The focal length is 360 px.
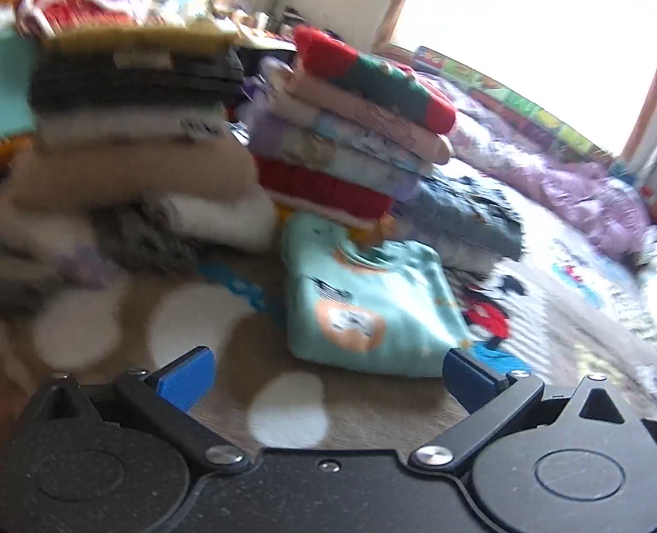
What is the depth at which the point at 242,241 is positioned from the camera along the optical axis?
1.274 feet

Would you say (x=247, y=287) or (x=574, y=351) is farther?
(x=574, y=351)

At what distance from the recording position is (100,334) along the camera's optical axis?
27.5 cm

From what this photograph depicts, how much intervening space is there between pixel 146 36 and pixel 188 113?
90 mm

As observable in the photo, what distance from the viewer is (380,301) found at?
355mm

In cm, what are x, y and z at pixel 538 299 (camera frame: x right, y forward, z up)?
(40.6, 60.2, -6.4)

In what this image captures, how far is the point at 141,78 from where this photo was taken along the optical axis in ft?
0.781

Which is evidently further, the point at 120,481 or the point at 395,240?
the point at 395,240

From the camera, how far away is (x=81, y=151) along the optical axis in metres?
0.257

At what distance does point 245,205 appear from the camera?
38.3 centimetres

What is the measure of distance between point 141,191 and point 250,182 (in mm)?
118

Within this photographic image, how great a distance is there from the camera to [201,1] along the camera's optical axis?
1218 mm

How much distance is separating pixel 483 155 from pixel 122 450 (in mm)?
1581

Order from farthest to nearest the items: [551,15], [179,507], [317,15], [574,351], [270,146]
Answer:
[317,15] → [551,15] → [574,351] → [270,146] → [179,507]

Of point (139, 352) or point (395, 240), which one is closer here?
point (139, 352)

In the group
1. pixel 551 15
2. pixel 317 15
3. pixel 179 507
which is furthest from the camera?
pixel 317 15

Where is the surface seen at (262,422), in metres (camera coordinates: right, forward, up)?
(-0.053, 0.265, -0.127)

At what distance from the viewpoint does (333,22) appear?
1.715 metres

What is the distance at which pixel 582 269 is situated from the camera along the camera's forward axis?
882 mm

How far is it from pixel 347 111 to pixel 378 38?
173.6 centimetres

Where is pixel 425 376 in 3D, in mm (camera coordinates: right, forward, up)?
(100, 343, -112)

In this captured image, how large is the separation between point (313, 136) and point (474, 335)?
1.077 ft

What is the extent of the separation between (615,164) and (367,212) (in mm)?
1755
